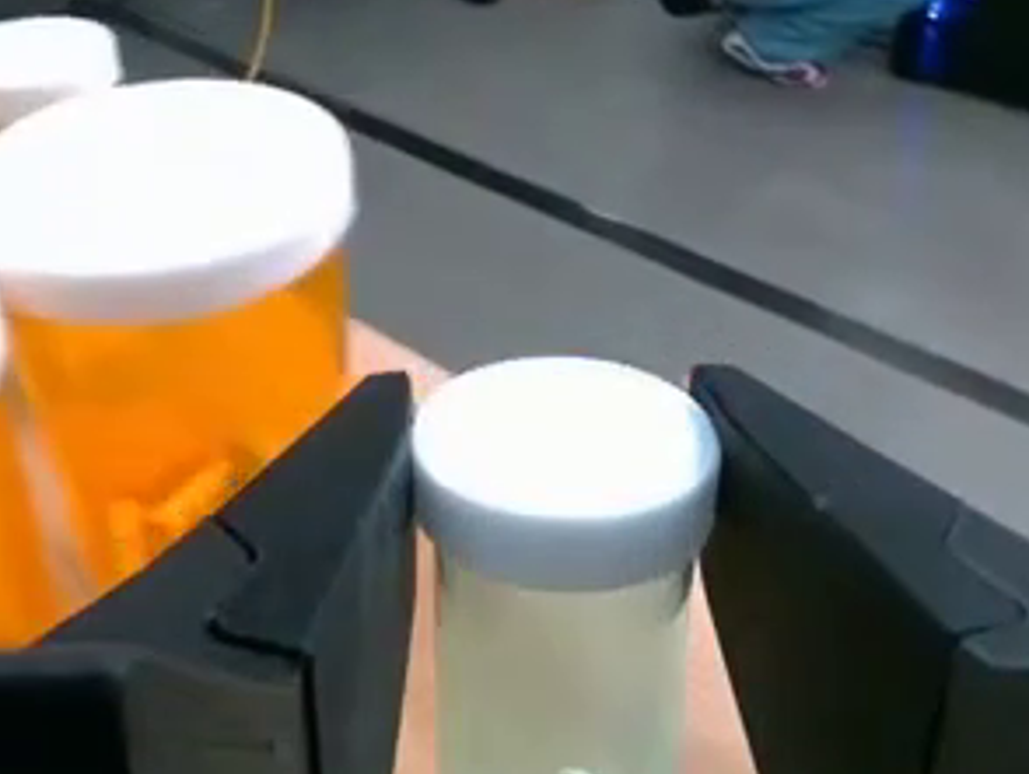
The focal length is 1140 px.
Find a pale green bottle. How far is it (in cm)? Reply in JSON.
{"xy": [558, 607], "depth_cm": 8.9}
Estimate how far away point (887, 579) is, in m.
0.065
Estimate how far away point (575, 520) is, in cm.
8.7
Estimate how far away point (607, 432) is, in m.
0.095
